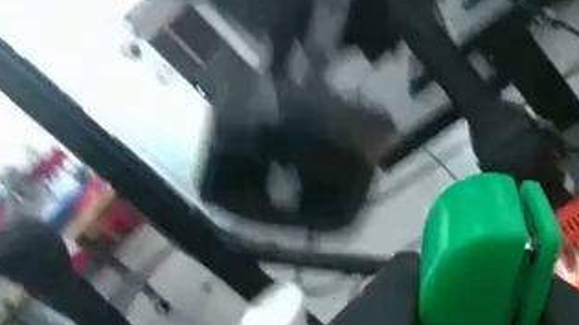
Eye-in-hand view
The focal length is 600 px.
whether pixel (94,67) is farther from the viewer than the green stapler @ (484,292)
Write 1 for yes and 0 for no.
1
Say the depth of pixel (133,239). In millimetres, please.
4271 mm from the camera.
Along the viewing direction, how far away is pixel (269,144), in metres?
Maybe 0.201 m.
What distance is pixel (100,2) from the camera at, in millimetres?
Around 4250 mm.
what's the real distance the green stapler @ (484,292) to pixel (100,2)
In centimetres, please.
Just about 448.1 cm.
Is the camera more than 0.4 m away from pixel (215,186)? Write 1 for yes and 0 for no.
0
